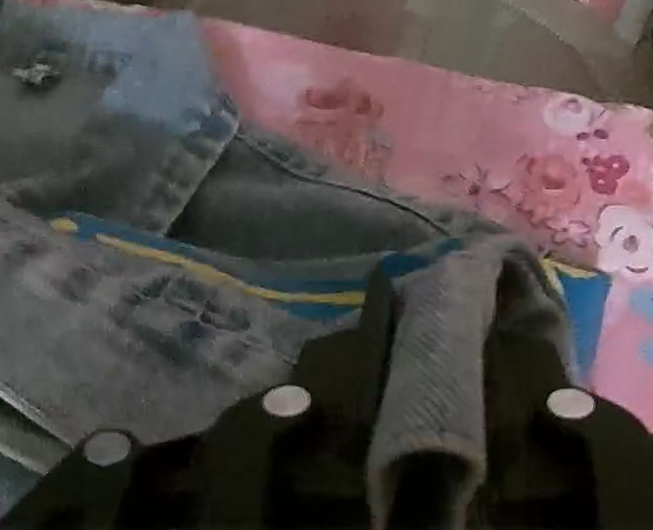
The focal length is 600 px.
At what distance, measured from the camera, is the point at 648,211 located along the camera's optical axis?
0.686 feet

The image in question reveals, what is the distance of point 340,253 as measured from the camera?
189mm

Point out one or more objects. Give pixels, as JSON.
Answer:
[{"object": "round clear tub", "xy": [388, 3]}]

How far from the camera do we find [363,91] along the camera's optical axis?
0.247m

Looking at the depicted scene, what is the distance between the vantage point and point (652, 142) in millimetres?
225

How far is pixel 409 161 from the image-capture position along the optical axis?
0.229 metres

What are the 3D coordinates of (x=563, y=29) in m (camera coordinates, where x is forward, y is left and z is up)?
(0.571, -0.256, 0.252)

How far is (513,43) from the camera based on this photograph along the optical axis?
1.949 feet

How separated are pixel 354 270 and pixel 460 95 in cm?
11.6

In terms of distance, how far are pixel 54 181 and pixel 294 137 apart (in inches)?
3.81

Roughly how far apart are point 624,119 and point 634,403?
0.131 m

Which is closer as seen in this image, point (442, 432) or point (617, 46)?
point (442, 432)

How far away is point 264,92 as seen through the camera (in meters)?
0.247

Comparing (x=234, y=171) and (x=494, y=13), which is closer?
(x=234, y=171)

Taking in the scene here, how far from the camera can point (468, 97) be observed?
0.803 ft

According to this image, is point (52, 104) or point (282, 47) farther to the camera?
point (282, 47)

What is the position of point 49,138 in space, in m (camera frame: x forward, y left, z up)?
(0.224, 0.116, 0.046)

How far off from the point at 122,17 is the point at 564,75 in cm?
46.6
